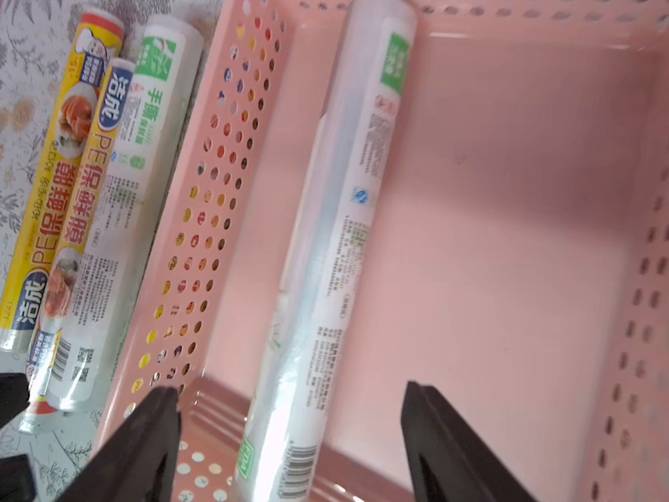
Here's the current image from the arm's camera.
Give the horizontal offset in the image from the fingertips to the pink basket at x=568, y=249.
1. right 15.9 cm
2. left 15.9 cm
1
Depth of the white plastic wrap roll at x=355, y=131 from the viewer?
1. 89.4 cm
2. 44.9 cm
3. 22.6 cm
4. 177.9 cm
3
In the left-right direction, how far is the white plastic wrap roll at x=355, y=131 from the fingers?
1. left 3.9 cm
2. right 3.9 cm
2
If the end effector travels 20 cm straight along where it's pointed, does it stop short of the pink basket?
1. Yes
2. No
2
How far above or below the gripper's pointing line does the white plastic wrap roll at x=355, y=131 sit in the in-hand camera?
1. up 2.2 cm
2. down 2.2 cm
1
